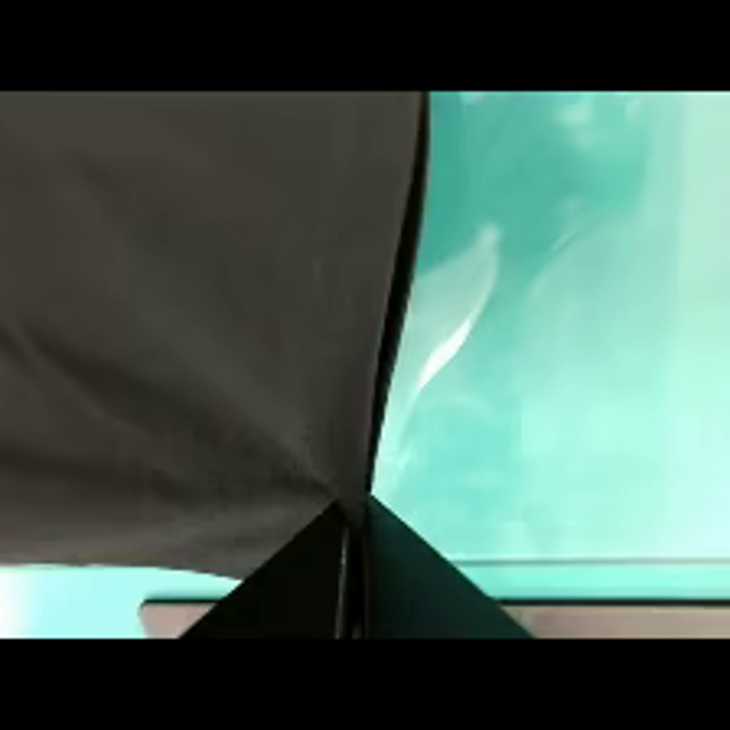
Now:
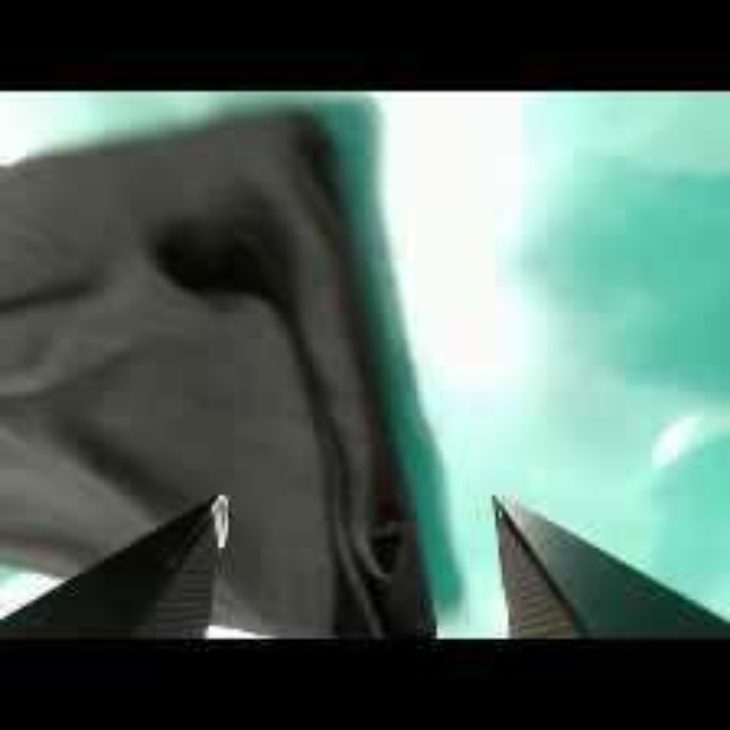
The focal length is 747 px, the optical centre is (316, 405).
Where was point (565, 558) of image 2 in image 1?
on the gripper
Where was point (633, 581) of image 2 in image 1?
on the gripper
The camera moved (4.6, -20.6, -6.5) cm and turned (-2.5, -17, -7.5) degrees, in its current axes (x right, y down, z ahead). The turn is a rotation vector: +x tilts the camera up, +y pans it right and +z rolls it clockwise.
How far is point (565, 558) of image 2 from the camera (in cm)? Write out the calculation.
In image 1: it moves with the camera, so can't triangulate
Depth by eye ≈ 12.8 cm
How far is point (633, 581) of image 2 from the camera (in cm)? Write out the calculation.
In image 1: it moves with the camera, so can't triangulate
Depth by eye ≈ 11.7 cm
